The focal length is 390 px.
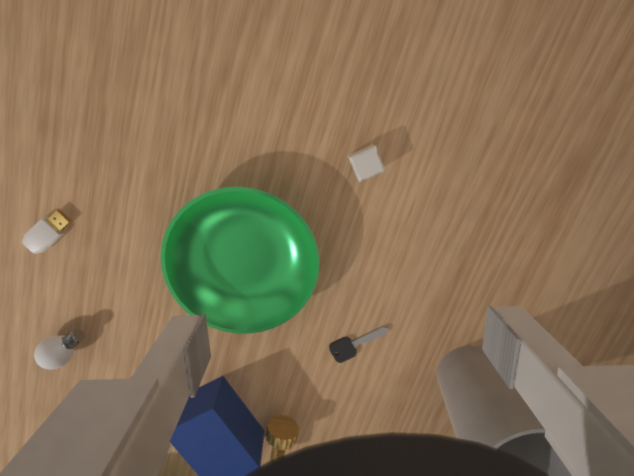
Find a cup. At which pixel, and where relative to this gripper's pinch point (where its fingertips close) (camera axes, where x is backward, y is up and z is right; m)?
(492, 410), offset (-0.116, -0.081, 0.108)

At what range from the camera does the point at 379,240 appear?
0.31m

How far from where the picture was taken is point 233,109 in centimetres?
27.6

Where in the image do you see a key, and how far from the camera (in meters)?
(350,345), 0.334 meters

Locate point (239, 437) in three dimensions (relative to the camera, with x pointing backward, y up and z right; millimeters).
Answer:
(-319, -164, -64)

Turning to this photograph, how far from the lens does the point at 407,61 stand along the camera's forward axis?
0.27 m

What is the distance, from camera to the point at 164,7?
25.5cm

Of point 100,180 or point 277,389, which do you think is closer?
point 100,180

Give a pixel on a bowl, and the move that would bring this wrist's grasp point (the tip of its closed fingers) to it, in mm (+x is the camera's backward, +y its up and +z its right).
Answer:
(240, 260), offset (-158, 18, -72)

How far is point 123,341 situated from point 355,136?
0.26 meters

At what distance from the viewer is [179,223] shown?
0.921ft

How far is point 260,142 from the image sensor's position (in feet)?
0.93

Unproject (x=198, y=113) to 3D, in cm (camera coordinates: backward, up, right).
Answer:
(-27.6, 8.8, -8.4)

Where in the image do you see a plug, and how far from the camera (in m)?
(46, 232), 0.290 m

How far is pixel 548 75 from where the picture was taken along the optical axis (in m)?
0.28

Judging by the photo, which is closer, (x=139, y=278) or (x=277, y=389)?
(x=139, y=278)

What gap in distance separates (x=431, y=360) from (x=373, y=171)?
0.18 m

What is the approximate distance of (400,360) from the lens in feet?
1.13

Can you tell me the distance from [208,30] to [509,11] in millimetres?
203

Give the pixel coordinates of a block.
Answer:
[367, 163]

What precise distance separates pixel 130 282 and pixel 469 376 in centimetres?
27.9

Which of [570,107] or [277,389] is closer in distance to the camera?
[570,107]

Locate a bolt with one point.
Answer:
(281, 434)
